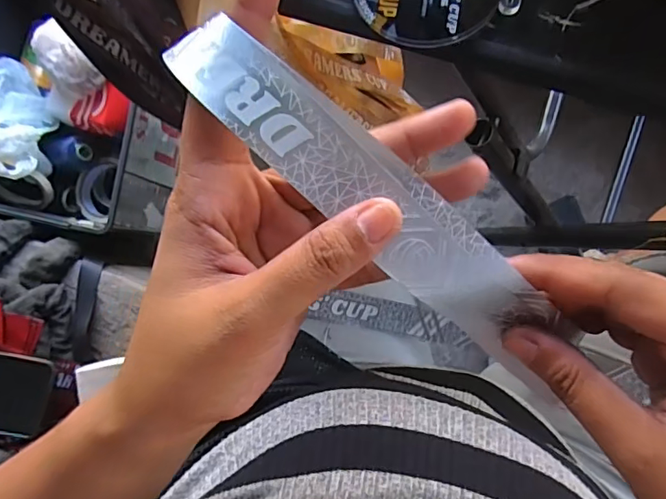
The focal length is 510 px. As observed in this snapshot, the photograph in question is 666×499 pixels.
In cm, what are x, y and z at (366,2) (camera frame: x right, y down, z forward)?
(1.7, -12.1, 25.1)

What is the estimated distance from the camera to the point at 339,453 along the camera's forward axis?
0.267m

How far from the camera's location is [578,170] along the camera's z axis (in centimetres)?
93.3

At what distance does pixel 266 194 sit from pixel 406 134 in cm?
5.4

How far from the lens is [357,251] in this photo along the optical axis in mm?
159

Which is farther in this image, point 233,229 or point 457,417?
point 457,417

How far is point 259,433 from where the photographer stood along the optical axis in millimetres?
304

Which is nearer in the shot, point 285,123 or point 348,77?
point 285,123

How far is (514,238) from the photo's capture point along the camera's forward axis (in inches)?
22.09

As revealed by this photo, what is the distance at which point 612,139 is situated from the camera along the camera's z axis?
923 millimetres

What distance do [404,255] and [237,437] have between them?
0.196 m

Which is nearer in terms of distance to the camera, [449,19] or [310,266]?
[310,266]

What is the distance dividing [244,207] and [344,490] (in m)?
0.154

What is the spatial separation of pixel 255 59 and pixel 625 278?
0.138 m

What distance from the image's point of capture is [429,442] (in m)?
0.272

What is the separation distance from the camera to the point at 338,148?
0.167 metres

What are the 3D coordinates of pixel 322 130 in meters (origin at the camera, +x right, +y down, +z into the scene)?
(-0.003, -0.038, 0.165)

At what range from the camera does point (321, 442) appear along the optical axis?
0.276 m

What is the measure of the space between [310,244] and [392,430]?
15.8 centimetres

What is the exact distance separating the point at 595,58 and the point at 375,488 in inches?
9.88

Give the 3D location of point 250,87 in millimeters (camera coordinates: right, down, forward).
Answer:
(-25, -51, 162)

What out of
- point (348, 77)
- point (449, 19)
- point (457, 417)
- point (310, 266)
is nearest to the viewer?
point (310, 266)

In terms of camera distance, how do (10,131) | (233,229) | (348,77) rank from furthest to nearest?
(10,131) → (348,77) → (233,229)
